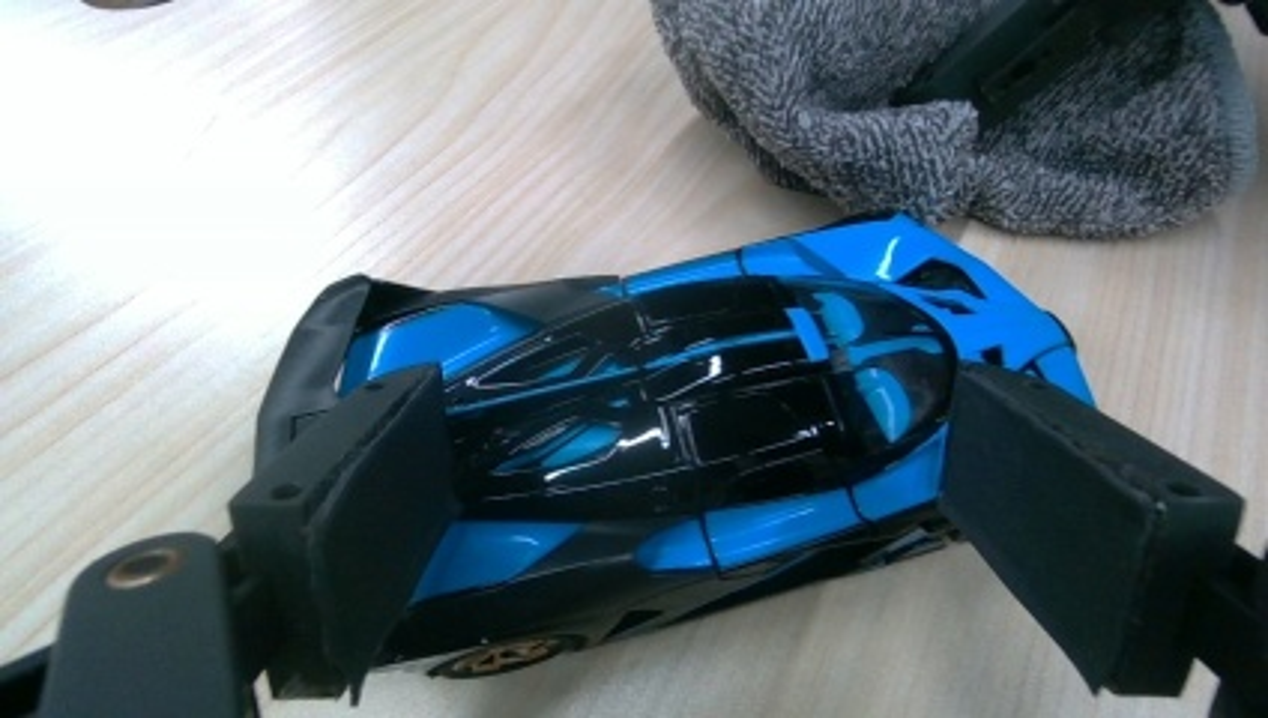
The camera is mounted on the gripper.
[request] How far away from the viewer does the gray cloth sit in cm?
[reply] 16.4 cm or so.
